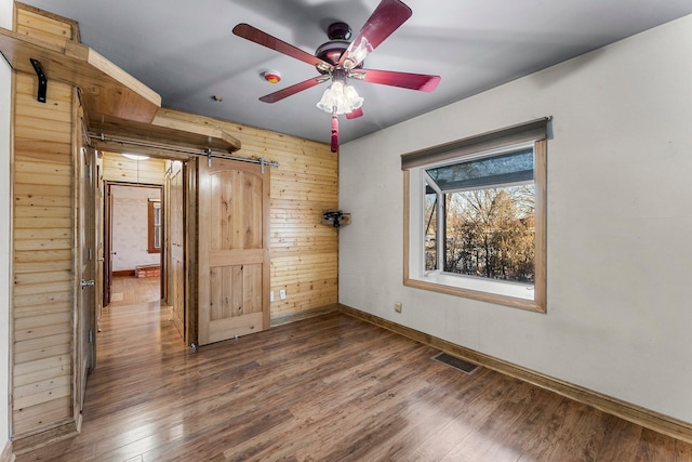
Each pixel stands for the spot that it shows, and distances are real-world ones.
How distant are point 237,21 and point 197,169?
182cm

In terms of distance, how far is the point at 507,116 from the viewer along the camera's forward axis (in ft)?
8.53

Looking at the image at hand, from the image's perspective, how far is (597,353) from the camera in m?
2.12

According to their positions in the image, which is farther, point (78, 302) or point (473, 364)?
point (473, 364)

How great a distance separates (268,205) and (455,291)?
8.14 feet

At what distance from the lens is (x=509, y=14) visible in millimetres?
1752

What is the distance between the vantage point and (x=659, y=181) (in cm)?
189

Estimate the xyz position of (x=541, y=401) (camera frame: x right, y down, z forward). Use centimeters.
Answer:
(149, 130, 219)

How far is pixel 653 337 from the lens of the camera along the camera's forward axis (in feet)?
6.24

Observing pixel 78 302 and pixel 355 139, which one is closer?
pixel 78 302

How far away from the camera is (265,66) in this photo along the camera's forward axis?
2314mm

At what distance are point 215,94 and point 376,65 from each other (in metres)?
1.61

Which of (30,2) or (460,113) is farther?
(460,113)

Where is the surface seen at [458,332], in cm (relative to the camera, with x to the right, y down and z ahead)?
(117, 105, 297)

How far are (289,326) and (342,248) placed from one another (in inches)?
55.1

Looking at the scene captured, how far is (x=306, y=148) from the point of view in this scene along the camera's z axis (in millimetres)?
4219

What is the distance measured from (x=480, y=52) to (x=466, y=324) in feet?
7.92

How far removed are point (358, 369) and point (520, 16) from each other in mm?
2946

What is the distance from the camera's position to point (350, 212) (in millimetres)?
4332

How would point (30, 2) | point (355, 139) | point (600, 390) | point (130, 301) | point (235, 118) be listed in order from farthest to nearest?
point (130, 301), point (355, 139), point (235, 118), point (600, 390), point (30, 2)

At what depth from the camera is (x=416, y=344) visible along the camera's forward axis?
325cm

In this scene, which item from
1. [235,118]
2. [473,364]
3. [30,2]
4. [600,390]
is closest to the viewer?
[30,2]

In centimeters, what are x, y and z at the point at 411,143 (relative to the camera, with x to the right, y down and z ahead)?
(78, -105, 343)
